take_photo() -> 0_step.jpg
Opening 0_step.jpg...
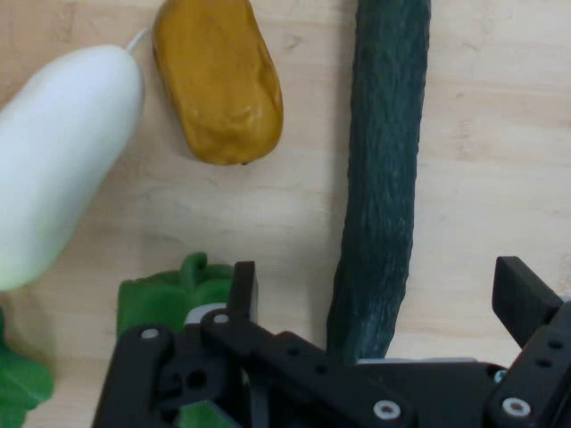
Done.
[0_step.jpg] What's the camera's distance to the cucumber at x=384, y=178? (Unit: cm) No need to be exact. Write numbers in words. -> Twenty-seven centimetres.
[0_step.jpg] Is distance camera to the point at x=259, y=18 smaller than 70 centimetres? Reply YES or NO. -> YES.
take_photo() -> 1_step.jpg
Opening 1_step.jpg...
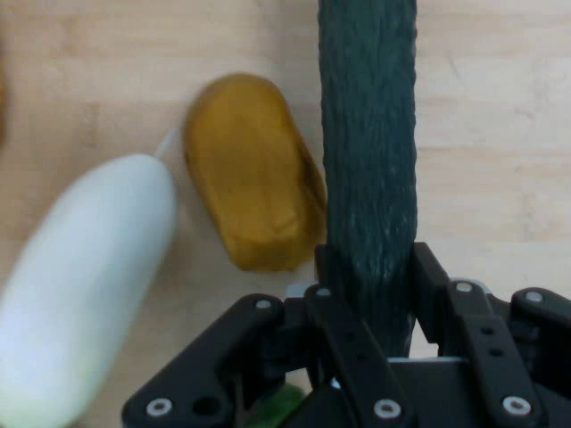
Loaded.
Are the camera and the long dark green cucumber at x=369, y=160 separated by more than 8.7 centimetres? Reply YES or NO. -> YES.
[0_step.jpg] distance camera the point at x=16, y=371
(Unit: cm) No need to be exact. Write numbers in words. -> Twenty-eight centimetres.
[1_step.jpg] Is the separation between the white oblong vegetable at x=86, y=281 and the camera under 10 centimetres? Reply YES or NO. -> NO.
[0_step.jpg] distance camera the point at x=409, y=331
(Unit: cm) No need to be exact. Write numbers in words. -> Thirty centimetres.
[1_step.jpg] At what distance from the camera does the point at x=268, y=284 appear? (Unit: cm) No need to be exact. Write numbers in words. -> Twenty-seven centimetres.
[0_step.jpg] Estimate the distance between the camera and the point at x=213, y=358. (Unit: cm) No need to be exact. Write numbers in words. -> Thirteen centimetres.
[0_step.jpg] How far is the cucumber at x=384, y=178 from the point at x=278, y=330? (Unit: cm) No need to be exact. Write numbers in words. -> Ten centimetres.
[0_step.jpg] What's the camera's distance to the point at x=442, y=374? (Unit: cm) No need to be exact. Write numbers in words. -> Eleven centimetres.
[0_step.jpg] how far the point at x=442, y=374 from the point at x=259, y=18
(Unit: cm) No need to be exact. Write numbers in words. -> Twenty-four centimetres.
